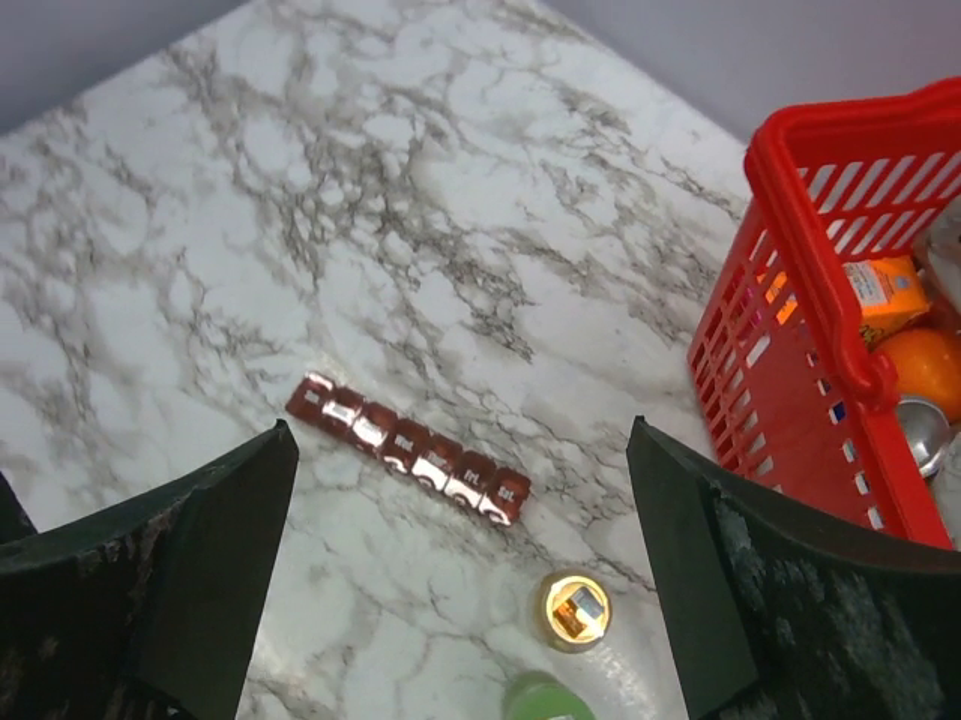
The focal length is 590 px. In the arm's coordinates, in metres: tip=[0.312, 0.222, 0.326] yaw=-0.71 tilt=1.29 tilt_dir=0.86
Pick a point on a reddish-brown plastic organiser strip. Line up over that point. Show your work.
Reddish-brown plastic organiser strip: pixel (452, 471)
Where the gripper would land: (469, 563)
Gap right in the image ≈ -0.012 m
Gap up in the image ≈ 0.063 m
Image right, in the arm's axes = (cos(yaw), sin(yaw)) = (cos(-0.71), sin(-0.71)) = (0.758, -0.652)
Image up, in the arm's axes = (-sin(yaw), cos(yaw)) = (0.652, 0.758)
Move = gap right * image right + gap up * image up = -0.012 * (0.758, -0.652) + 0.063 * (0.652, 0.758) = (0.032, 0.056) m
Goal = tip + move = (0.312, 0.222) + (0.032, 0.056) = (0.344, 0.278) m
Distance to move = sqrt(0.032^2 + 0.056^2) = 0.064 m
Lined up before moving (within 0.02 m)? 0.064 >= 0.02, so no
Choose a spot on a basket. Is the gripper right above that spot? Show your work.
Basket: pixel (849, 179)
Where the gripper would land: (469, 563)
Gap right in the image ≈ 0.232 m
Gap up in the image ≈ 0.204 m
Image right, in the arm's axes = (cos(yaw), sin(yaw)) = (cos(-0.71), sin(-0.71)) = (0.758, -0.652)
Image up, in the arm's axes = (-sin(yaw), cos(yaw)) = (0.652, 0.758)
Move = gap right * image right + gap up * image up = 0.232 * (0.758, -0.652) + 0.204 * (0.652, 0.758) = (0.309, 0.003) m
Goal = tip + move = (0.312, 0.222) + (0.309, 0.003) = (0.621, 0.225) m
Distance to move = sqrt(0.309^2 + 0.003^2) = 0.309 m
Lined up (within 0.02 m)? 0.309 >= 0.02, so no
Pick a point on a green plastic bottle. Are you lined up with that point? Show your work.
Green plastic bottle: pixel (535, 696)
Where the gripper would land: (469, 563)
Gap right in the image ≈ 0.036 m
Gap up in the image ≈ -0.079 m
Image right, in the arm's axes = (cos(yaw), sin(yaw)) = (cos(-0.71), sin(-0.71)) = (0.758, -0.652)
Image up, in the arm's axes = (-sin(yaw), cos(yaw)) = (0.652, 0.758)
Move = gap right * image right + gap up * image up = 0.036 * (0.758, -0.652) + (-0.079) * (0.652, 0.758) = (-0.024, -0.083) m
Goal = tip + move = (0.312, 0.222) + (-0.024, -0.083) = (0.288, 0.139) m
Distance to move = sqrt((-0.024)^2 + (-0.083)^2) = 0.086 m
Lined up (within 0.02 m)? 0.086 >= 0.02, so no
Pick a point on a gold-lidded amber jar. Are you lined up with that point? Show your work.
Gold-lidded amber jar: pixel (572, 608)
Where the gripper would land: (469, 563)
Gap right in the image ≈ 0.060 m
Gap up in the image ≈ -0.034 m
Image right, in the arm's axes = (cos(yaw), sin(yaw)) = (cos(-0.71), sin(-0.71)) = (0.758, -0.652)
Image up, in the arm's axes = (-sin(yaw), cos(yaw)) = (0.652, 0.758)
Move = gap right * image right + gap up * image up = 0.060 * (0.758, -0.652) + (-0.034) * (0.652, 0.758) = (0.023, -0.065) m
Goal = tip + move = (0.312, 0.222) + (0.023, -0.065) = (0.335, 0.157) m
Distance to move = sqrt(0.023^2 + (-0.065)^2) = 0.069 m
Lined up (within 0.02 m)? 0.069 >= 0.02, so no
